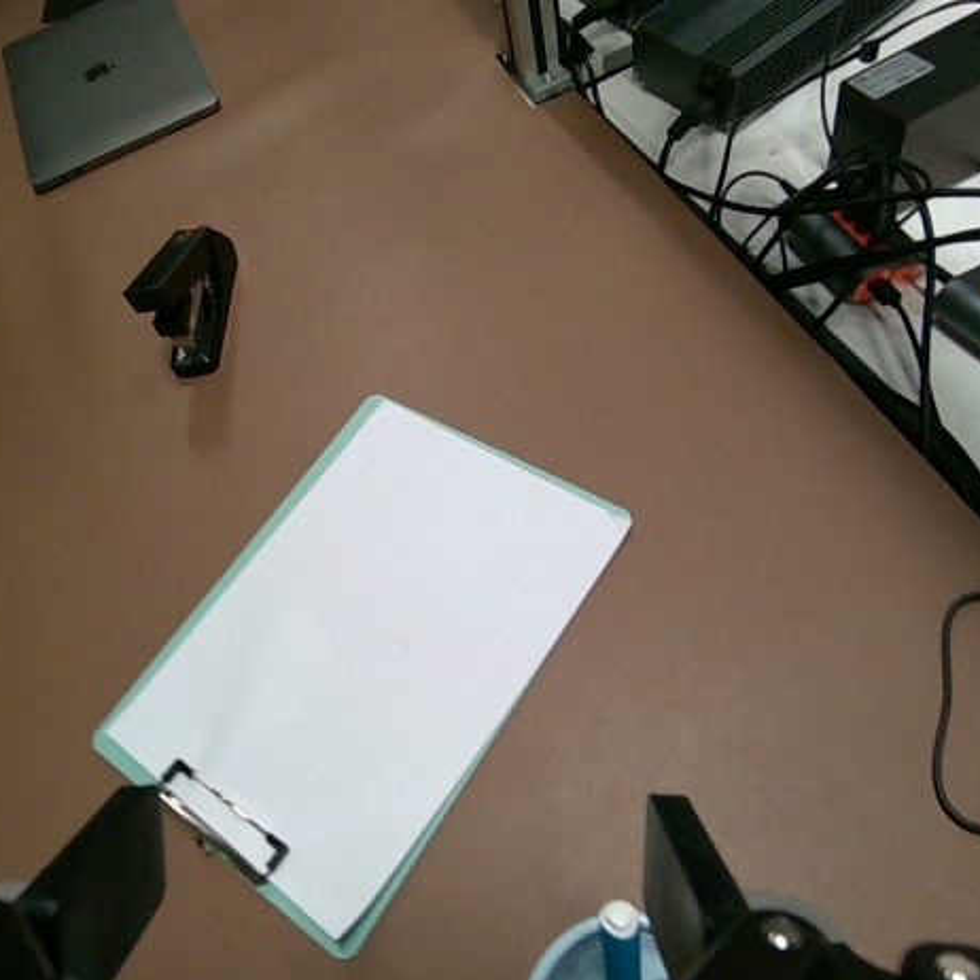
Test: the clipboard width greater than 20 cm? Return a boolean.
true
What distance is there between the blue marker located at (x=618, y=917) and the clipboard located at (x=321, y=709) in cm? Round it. Leave out the unit.
24
Who's closer to the camera, the silver laptop or the clipboard?
clipboard
